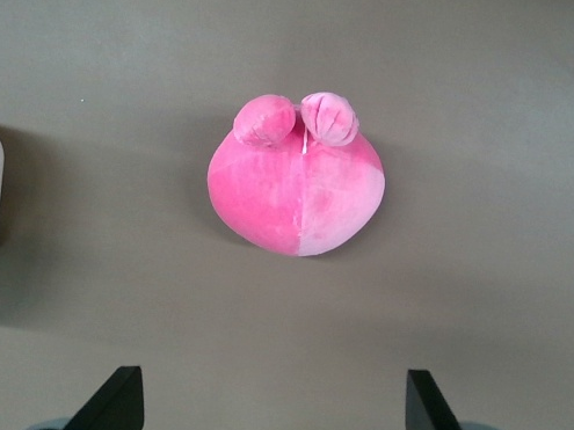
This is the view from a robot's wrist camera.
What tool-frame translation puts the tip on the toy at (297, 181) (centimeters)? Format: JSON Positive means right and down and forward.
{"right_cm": 0.2, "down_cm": -6.3, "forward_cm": 26.8}

